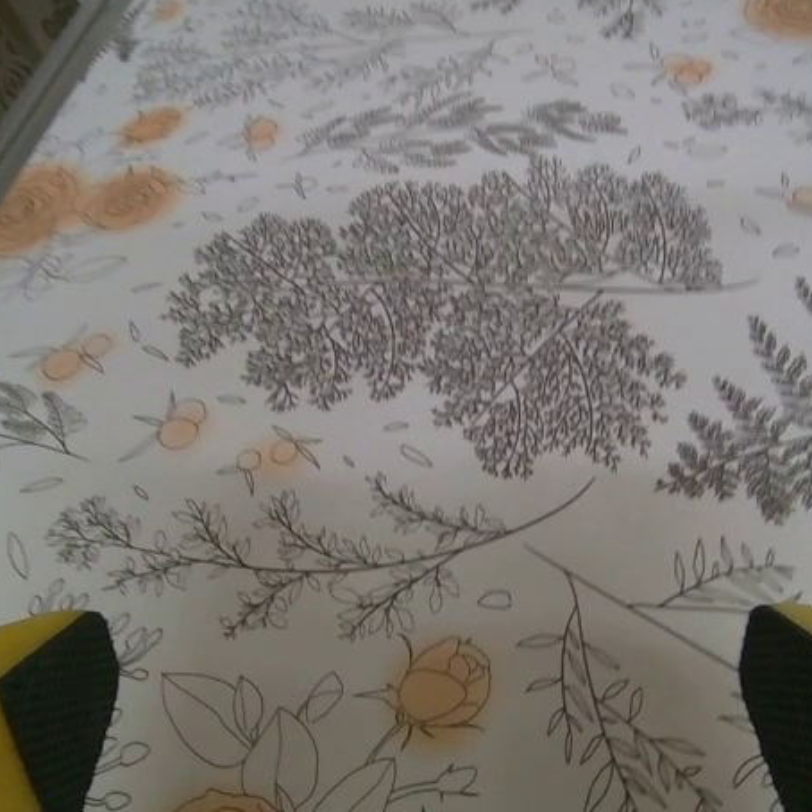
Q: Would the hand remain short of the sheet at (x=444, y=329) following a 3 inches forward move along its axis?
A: Yep.
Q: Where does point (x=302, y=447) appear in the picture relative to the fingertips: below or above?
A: Above.
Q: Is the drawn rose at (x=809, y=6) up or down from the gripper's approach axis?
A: Up.
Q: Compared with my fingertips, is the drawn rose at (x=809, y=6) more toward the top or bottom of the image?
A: Top.
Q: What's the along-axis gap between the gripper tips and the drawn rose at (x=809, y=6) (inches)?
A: About 7.9 inches.
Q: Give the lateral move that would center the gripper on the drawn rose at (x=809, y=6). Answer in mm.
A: Right: 134 millimeters.
